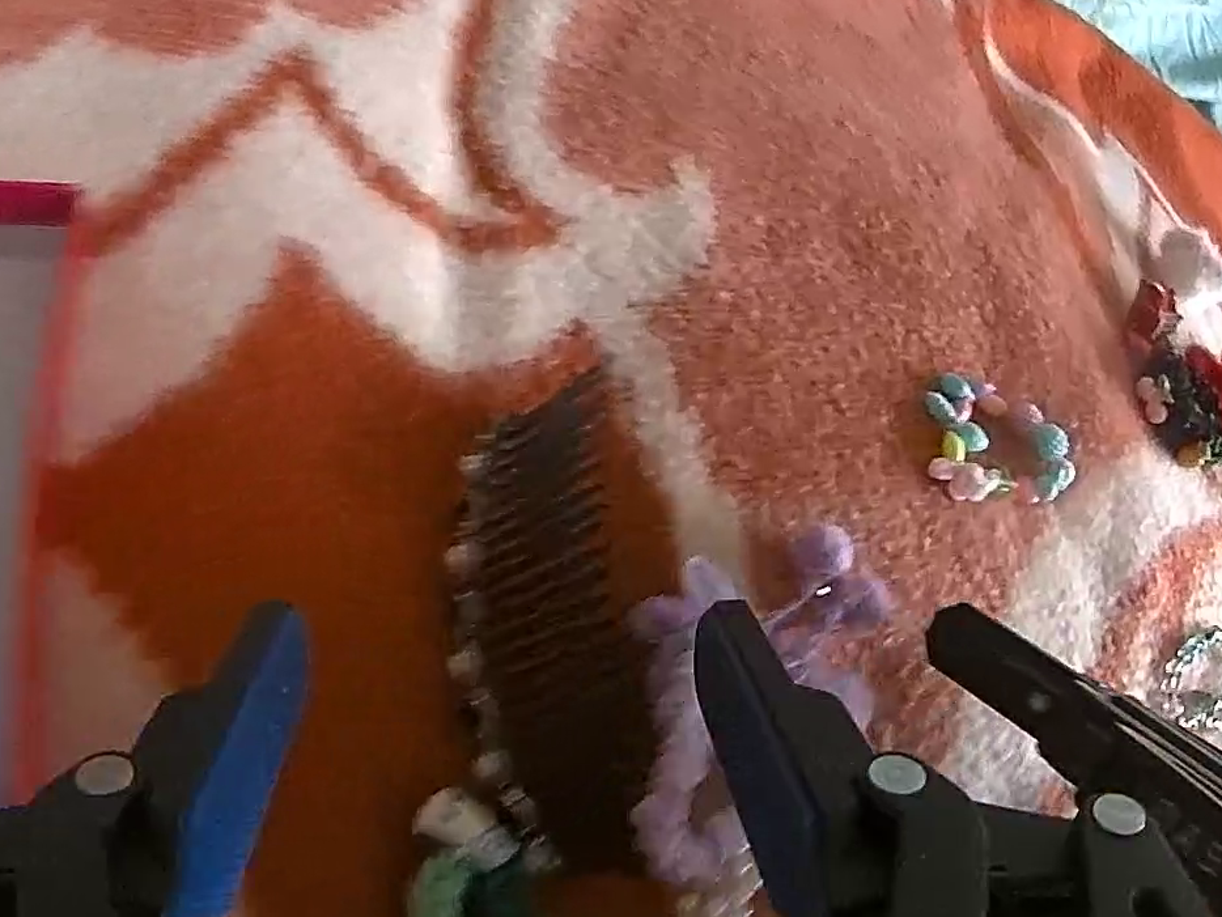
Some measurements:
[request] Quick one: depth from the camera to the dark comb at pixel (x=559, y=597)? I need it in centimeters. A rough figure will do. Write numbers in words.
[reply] Nineteen centimetres.
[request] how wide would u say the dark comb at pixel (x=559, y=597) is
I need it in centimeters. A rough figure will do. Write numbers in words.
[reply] Four centimetres.
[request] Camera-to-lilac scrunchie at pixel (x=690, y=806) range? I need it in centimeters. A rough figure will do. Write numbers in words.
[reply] Fourteen centimetres.
